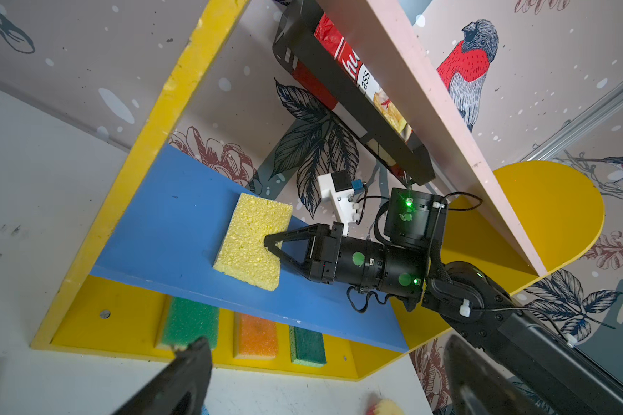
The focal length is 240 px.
right of the claw: the orange sponge at (255,341)?
Options: No | Yes
No

you're the gripper. is the green sponge at (307,351) less than 20 cm from your fingertips?
Options: No | Yes
No

I'm aiming for the yellow sponge at (246,260): left or right from here?
Options: right | left
left

Camera-to-orange sponge at (255,341) range?
Options: 56.1 cm | 37.2 cm
37.2 cm

How much reach is still needed along the approach axis to get level with the yellow sponge at (246,260)?
Options: 17.4 cm | 9.1 cm
17.4 cm

